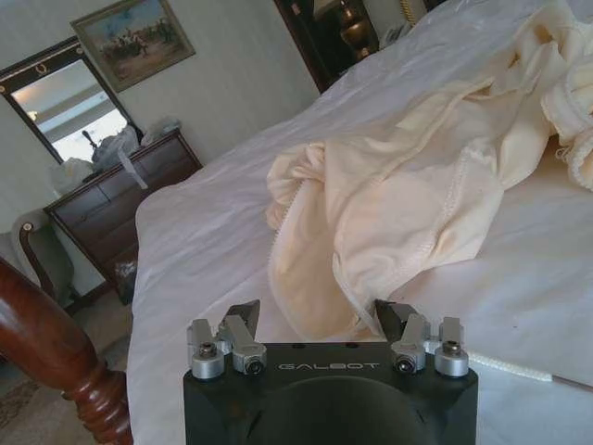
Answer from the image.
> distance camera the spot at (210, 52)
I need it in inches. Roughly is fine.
From the lens, the spot at (210, 52) is about 137in away.
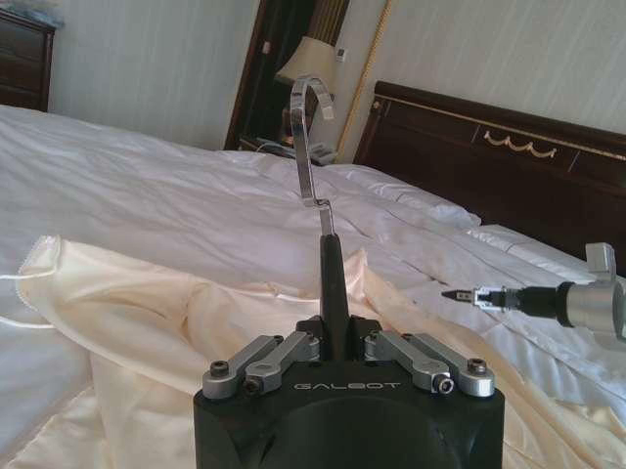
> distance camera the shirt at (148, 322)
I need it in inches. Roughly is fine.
From the lens, the shirt at (148, 322) is about 16in away.
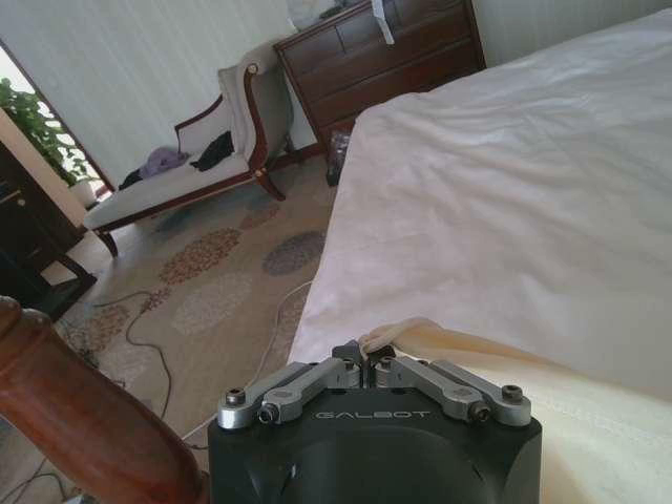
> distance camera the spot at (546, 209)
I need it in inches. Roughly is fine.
From the lens, the spot at (546, 209) is about 22in away.
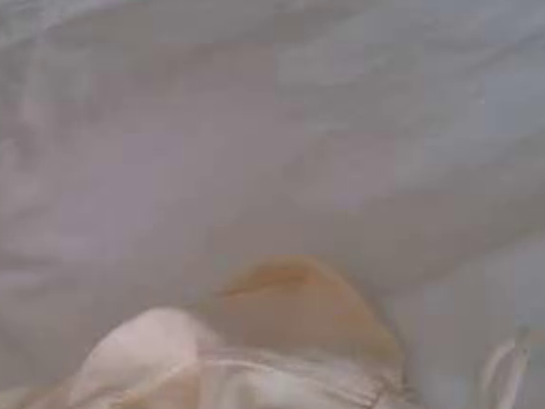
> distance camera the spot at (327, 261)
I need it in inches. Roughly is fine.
From the lens, the spot at (327, 261) is about 14in away.
